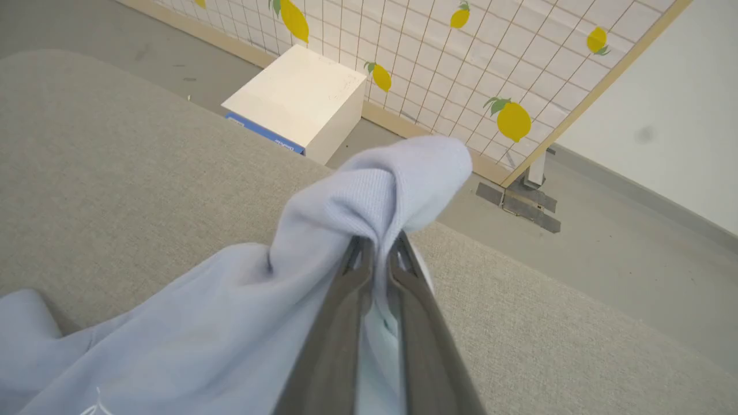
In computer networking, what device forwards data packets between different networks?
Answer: A router
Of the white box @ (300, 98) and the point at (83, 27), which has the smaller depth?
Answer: the white box @ (300, 98)
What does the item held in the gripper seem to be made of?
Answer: It seems to be made of soft fabric.
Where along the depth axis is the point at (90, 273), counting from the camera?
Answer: 22.3 centimeters
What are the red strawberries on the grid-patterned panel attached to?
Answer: The fruits on the panel are yellow lemons with green leaves, not red strawberries.
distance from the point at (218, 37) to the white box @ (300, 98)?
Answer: 47.0 centimeters
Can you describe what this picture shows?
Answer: A gripper is pinching a pale blue cloth item over a greyish-beige surface, with a white box and a grid-patterned panel decorated with lemons behind it.
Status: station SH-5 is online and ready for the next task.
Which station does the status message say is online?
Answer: The station that is online is SH-5.
